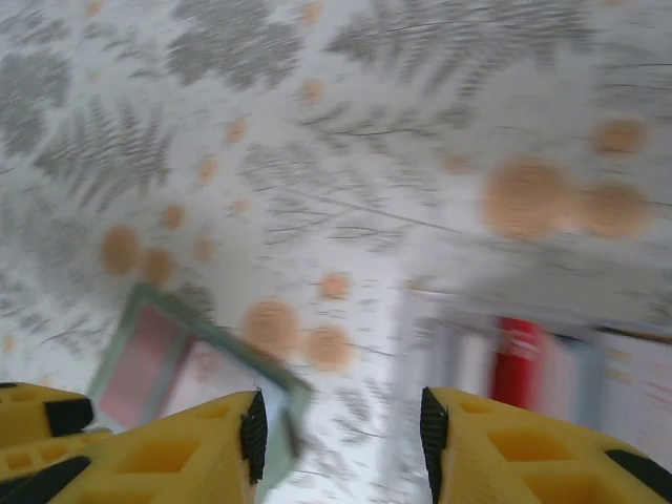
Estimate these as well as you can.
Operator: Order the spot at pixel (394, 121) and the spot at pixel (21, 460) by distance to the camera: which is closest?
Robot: the spot at pixel (21, 460)
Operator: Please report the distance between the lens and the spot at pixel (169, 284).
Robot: 30.0cm
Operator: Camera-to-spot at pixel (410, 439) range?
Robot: 23.0cm
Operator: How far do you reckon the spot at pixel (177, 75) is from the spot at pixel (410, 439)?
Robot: 30.9cm
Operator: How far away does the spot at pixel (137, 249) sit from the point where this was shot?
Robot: 31.4cm
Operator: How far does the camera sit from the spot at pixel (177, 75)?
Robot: 32.0cm
